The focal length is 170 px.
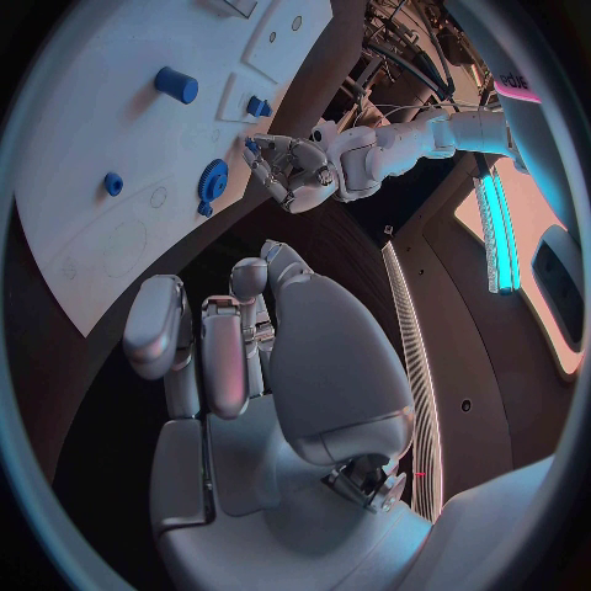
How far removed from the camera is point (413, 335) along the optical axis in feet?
5.647

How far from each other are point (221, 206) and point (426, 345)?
7.230 feet

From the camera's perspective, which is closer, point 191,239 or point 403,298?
point 191,239

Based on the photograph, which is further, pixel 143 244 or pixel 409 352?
pixel 409 352

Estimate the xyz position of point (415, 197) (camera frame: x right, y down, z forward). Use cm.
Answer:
(221.4, -138.0, 225.0)

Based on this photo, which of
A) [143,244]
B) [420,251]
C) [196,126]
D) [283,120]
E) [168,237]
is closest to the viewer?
[196,126]

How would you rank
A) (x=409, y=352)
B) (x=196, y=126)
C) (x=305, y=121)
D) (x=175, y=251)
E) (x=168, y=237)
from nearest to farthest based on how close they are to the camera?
(x=196, y=126), (x=168, y=237), (x=175, y=251), (x=305, y=121), (x=409, y=352)

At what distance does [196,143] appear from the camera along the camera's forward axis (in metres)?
0.149

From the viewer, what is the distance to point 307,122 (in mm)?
440

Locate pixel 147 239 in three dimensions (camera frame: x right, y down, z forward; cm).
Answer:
(-18.3, -5.6, 15.9)

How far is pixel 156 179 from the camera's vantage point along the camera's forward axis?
0.127 metres

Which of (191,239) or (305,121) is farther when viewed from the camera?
(305,121)

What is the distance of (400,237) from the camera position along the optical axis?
2.559m

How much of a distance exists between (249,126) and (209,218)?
0.536 feet

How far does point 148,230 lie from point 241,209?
0.324 metres

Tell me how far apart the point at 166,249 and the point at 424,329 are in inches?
92.07

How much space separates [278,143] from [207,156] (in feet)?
0.355

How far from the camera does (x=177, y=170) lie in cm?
14.9

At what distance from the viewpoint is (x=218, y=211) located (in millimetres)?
318

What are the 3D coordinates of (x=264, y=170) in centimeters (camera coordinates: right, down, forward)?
(-4.2, -15.8, 23.3)

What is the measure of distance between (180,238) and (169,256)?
32 mm

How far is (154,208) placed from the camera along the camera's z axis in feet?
0.482

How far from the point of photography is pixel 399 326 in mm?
1955
